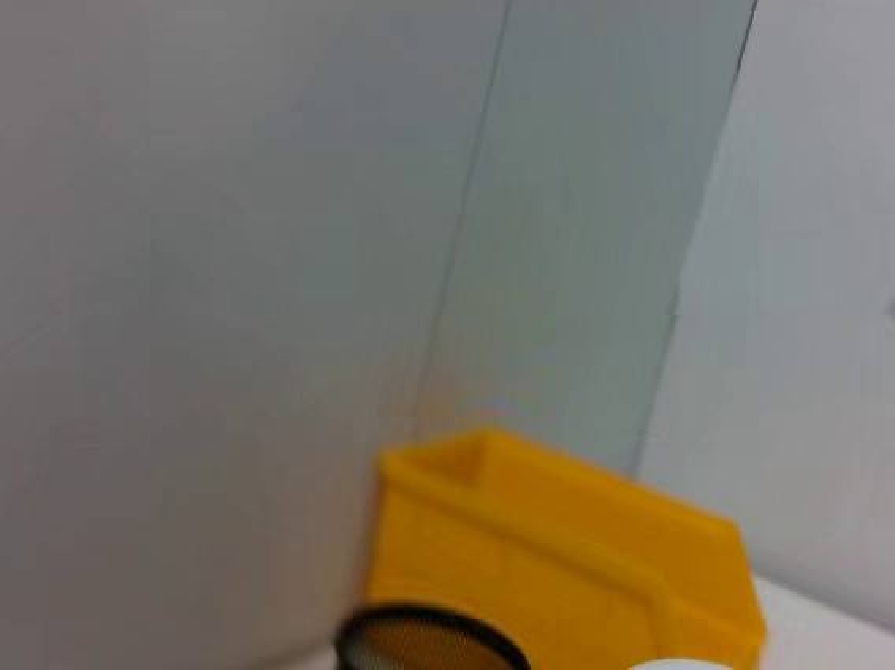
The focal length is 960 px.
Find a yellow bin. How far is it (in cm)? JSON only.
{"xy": [604, 575], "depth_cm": 50.5}
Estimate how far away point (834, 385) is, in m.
0.862
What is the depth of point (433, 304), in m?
0.586
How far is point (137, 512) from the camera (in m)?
0.436
